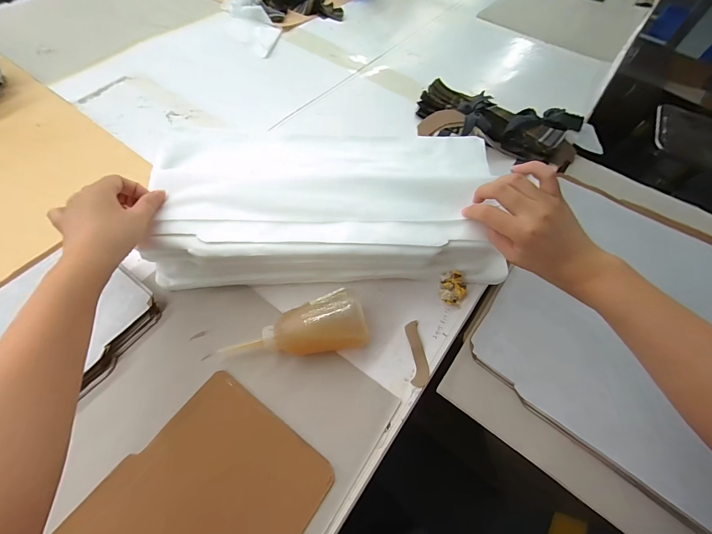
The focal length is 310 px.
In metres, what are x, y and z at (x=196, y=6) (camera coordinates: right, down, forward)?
(-0.408, -0.666, 0.791)

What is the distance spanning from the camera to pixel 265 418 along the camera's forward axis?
0.349 metres

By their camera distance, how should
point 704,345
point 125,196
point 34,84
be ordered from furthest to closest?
point 34,84
point 125,196
point 704,345

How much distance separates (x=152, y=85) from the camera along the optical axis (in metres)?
0.604

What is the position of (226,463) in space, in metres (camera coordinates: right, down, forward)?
(-0.141, 0.213, 0.335)

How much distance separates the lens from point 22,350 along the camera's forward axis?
0.729 feet

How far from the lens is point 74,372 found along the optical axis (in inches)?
9.84

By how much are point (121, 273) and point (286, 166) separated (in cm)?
25.3

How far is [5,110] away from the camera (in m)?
0.559

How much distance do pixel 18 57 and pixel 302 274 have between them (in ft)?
2.527

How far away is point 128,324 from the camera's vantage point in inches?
14.72

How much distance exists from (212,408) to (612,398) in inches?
19.05

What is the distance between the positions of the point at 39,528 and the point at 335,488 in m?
0.223

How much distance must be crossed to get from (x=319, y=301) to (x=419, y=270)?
13.8 cm

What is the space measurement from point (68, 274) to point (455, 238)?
372mm

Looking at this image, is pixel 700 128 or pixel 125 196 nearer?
pixel 125 196

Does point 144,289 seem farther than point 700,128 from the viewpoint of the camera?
No

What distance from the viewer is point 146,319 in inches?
15.18

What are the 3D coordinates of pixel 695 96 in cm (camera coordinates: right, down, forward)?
(158.2, -79.3, 144.3)

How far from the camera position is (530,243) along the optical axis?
1.029 ft

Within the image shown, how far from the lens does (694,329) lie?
0.904 ft

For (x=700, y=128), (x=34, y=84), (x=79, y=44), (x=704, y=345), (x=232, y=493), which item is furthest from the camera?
(x=700, y=128)

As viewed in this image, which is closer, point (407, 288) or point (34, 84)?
point (407, 288)
